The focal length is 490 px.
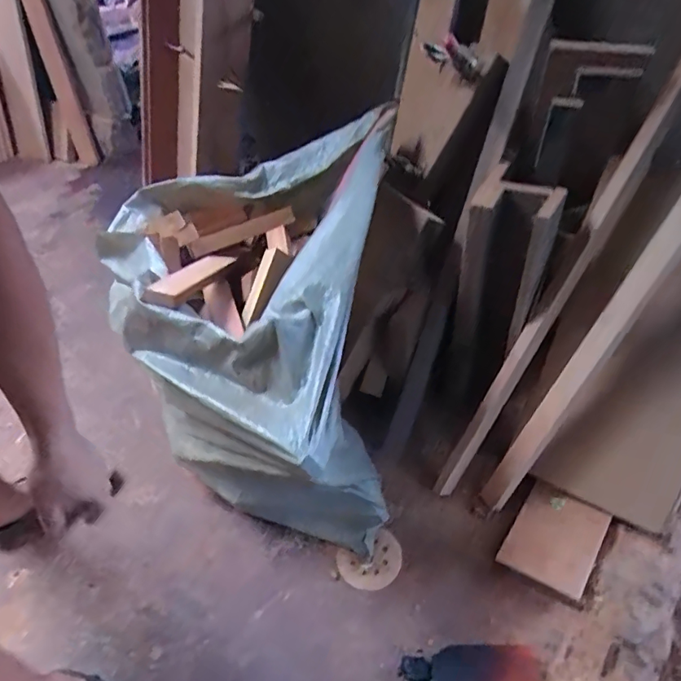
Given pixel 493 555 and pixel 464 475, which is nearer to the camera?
pixel 493 555

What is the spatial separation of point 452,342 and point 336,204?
1.386 feet

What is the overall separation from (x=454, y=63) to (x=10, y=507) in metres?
1.238

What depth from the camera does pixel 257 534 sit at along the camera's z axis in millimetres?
973

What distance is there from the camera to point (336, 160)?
1117mm

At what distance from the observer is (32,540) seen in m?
0.991

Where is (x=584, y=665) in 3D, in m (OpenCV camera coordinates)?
(0.395, 0.526, 0.800)

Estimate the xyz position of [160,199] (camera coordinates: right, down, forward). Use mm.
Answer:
(-413, -325, 1135)

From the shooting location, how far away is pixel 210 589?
90.4 cm

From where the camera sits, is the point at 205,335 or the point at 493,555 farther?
the point at 493,555

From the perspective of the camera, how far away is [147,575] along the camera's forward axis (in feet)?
3.065

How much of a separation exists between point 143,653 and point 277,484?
347 millimetres

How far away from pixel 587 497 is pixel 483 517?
201 mm

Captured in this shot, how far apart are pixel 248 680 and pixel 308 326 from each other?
582 mm

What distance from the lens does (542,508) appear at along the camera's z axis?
0.963 meters

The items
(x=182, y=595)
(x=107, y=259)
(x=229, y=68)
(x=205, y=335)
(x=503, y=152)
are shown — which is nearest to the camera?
(x=205, y=335)

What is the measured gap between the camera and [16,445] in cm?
120.3

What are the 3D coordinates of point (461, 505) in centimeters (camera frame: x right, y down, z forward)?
(24.9, 34.0, 101.7)

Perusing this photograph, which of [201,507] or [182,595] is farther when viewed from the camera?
[201,507]

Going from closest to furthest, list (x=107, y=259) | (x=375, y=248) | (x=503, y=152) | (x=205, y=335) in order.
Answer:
1. (x=205, y=335)
2. (x=107, y=259)
3. (x=375, y=248)
4. (x=503, y=152)

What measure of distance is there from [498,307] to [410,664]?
2.302ft

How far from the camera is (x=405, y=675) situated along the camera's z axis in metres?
0.795

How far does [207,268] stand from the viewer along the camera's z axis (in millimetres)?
995
